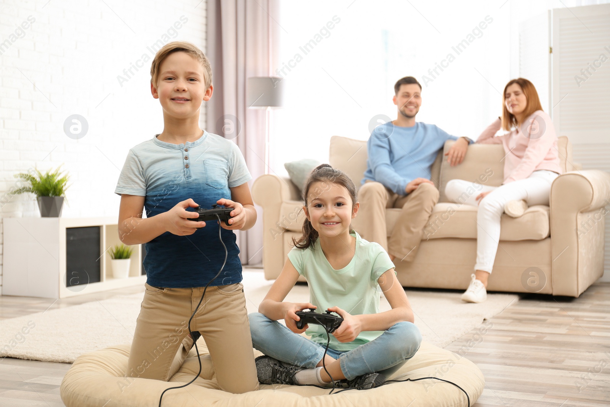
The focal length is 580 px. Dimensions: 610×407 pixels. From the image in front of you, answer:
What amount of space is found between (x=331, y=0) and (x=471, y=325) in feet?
10.5

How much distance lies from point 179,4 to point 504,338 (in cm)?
373

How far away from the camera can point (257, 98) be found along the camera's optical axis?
4.45 metres

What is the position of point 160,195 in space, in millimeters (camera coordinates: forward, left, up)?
(1401, 347, 20)

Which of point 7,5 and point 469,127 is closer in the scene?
point 7,5

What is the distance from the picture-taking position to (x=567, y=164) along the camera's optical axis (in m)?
3.47

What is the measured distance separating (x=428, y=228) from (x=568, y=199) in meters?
0.71

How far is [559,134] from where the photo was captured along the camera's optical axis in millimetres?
3783

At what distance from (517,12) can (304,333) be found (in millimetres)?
3203

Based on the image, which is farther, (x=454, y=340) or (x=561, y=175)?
(x=561, y=175)

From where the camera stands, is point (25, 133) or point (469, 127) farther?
point (469, 127)

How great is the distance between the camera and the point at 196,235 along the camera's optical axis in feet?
4.59

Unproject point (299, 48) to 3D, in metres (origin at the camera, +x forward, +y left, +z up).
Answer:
(4.75, 0.05, 1.27)

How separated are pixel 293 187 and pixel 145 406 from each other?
94.5 inches

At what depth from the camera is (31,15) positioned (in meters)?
3.47

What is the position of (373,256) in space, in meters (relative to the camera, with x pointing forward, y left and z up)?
(1.54, -0.18, -0.14)

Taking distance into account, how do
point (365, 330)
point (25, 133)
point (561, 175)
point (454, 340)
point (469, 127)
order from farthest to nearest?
point (469, 127), point (25, 133), point (561, 175), point (454, 340), point (365, 330)

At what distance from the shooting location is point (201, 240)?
140 cm

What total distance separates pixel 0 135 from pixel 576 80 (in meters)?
3.51

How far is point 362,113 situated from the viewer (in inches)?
180

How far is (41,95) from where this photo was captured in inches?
139

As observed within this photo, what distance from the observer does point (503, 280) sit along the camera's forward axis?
303cm

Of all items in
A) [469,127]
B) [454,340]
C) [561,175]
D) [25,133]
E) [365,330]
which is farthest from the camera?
[469,127]
